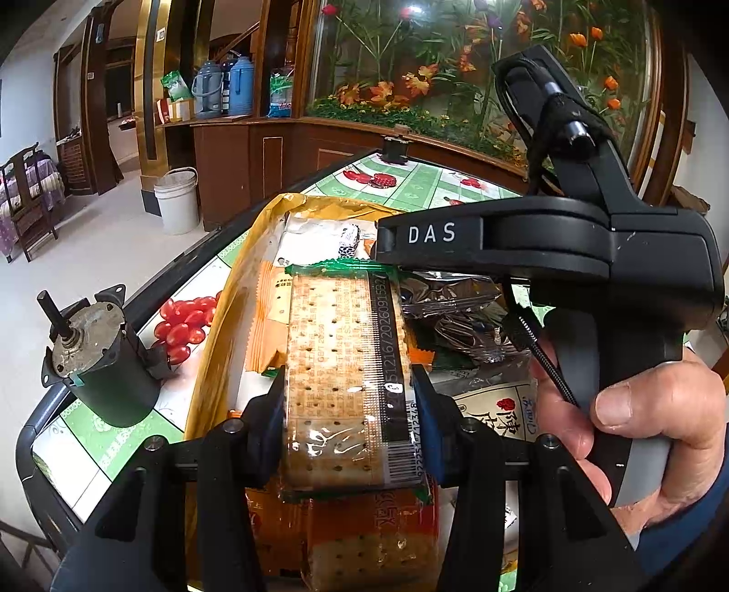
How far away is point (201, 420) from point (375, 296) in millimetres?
98

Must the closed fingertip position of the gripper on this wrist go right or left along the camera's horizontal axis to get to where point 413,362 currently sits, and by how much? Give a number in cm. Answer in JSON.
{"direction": "right", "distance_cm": 3.3}

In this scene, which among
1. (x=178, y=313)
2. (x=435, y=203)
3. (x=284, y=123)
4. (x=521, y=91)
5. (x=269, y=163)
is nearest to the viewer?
(x=521, y=91)

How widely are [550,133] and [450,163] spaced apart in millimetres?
1248

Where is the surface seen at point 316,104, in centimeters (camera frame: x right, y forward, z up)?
(-17.1, 116.8, 98.5)

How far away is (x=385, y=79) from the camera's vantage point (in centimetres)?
100.1

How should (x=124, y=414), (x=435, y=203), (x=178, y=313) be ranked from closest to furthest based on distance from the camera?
(x=124, y=414) < (x=178, y=313) < (x=435, y=203)

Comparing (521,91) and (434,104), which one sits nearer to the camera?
(521,91)

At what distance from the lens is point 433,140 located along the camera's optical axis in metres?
1.069

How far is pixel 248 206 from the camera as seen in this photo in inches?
55.71

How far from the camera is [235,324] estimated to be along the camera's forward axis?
151mm

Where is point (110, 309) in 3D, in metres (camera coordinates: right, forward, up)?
(-0.133, 0.113, -0.006)

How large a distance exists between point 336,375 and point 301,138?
1.435 metres

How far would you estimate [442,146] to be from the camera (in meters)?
1.055

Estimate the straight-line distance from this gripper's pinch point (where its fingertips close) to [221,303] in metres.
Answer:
0.075

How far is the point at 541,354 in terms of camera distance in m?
0.086

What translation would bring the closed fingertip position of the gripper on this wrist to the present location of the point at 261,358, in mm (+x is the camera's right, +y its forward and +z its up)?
(-44, 2, 5)

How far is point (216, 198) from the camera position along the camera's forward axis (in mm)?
1449

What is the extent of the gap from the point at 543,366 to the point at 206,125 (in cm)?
166.7

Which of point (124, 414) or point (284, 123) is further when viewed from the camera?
point (284, 123)

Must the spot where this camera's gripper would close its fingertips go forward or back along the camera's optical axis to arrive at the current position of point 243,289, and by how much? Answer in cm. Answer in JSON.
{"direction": "forward", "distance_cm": 3.5}

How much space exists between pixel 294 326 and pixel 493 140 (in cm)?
136.9

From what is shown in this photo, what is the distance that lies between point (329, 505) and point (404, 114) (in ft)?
4.601

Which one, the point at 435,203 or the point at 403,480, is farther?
the point at 435,203

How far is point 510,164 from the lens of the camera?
40.91 inches

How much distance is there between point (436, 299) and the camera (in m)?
0.153

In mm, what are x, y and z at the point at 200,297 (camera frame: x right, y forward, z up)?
(-119, 200, 1)
